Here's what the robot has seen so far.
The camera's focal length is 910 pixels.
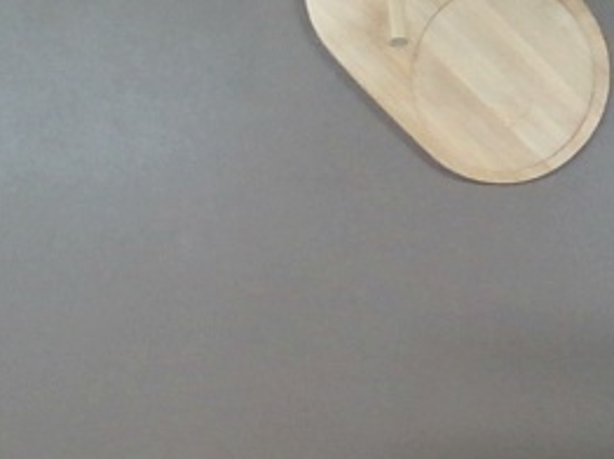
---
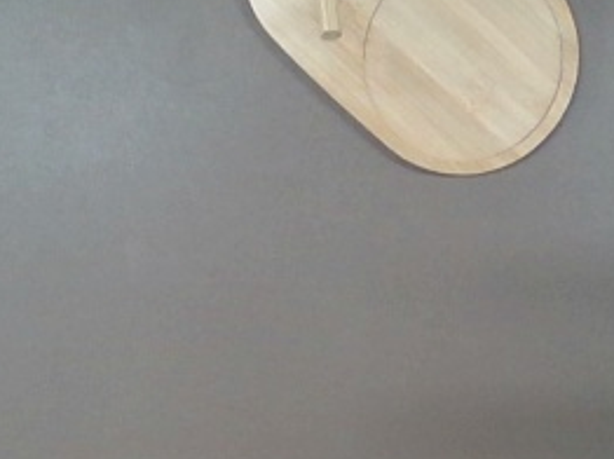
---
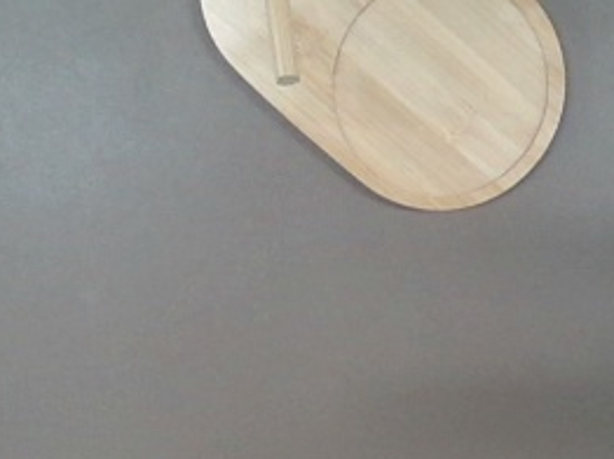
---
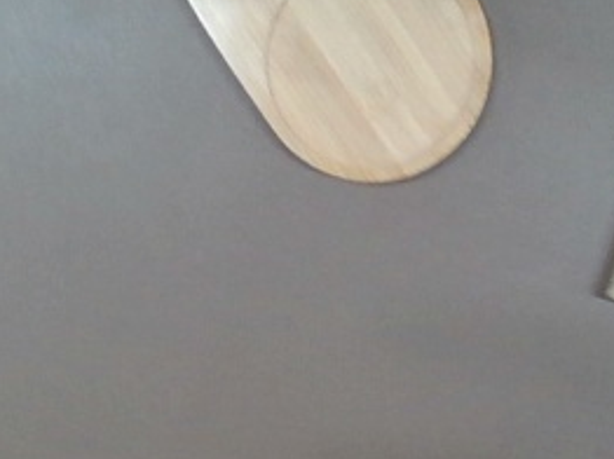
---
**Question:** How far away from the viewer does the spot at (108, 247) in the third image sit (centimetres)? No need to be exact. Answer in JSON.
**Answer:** {"value_cm": 53}

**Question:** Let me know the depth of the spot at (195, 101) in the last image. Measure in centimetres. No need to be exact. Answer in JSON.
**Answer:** {"value_cm": 55}

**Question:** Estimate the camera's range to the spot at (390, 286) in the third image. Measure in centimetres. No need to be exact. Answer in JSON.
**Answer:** {"value_cm": 53}

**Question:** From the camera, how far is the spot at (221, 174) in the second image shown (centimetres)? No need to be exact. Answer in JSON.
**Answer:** {"value_cm": 57}

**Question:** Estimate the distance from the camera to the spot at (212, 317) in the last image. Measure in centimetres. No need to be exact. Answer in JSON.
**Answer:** {"value_cm": 55}

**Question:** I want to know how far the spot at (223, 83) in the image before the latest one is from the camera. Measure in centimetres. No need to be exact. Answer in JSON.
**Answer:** {"value_cm": 52}

